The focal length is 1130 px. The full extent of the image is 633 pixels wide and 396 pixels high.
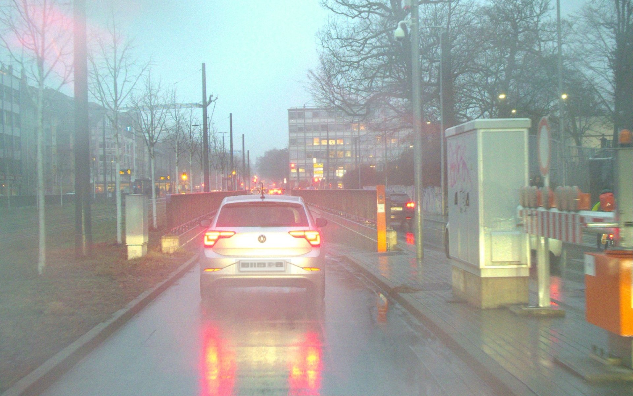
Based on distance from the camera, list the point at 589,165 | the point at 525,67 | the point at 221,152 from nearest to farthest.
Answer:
the point at 589,165 < the point at 525,67 < the point at 221,152

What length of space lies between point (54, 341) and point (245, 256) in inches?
166

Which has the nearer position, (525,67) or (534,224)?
(525,67)

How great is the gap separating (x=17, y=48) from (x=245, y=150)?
676 centimetres

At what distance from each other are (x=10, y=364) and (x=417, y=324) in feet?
16.9

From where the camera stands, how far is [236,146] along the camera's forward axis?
47.1 ft

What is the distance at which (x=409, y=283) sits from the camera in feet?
55.8

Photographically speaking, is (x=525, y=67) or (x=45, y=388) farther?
(x=525, y=67)

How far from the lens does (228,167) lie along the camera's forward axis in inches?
562

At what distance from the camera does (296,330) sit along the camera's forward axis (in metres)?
14.3

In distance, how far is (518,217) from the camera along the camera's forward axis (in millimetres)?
12750

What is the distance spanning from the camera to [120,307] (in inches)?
534

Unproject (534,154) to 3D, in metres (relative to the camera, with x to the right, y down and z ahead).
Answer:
(2.48, -0.44, 12.75)

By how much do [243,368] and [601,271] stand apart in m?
6.76

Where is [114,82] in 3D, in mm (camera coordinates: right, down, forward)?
(-5144, -2834, 29060)

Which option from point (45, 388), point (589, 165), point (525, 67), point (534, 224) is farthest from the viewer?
point (534, 224)

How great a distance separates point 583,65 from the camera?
10.9 meters

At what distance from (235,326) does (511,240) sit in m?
3.77

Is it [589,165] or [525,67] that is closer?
[589,165]

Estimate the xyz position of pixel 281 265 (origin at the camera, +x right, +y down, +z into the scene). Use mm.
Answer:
(-421, 897, 14334)

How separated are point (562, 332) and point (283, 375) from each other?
4.86 metres

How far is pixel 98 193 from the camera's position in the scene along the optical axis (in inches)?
1001

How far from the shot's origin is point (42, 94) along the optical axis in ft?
63.0
